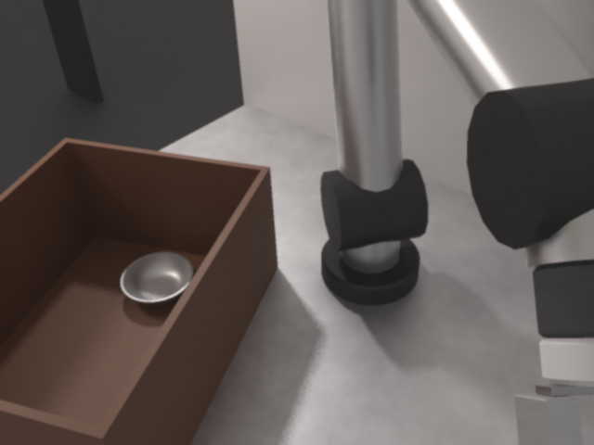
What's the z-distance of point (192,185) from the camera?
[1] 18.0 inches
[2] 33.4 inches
[2]

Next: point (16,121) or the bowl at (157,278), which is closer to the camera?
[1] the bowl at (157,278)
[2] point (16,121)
[1]

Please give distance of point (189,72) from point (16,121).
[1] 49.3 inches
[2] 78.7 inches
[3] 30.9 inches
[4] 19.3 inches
[3]

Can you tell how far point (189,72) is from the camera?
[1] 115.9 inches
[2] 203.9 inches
[1]

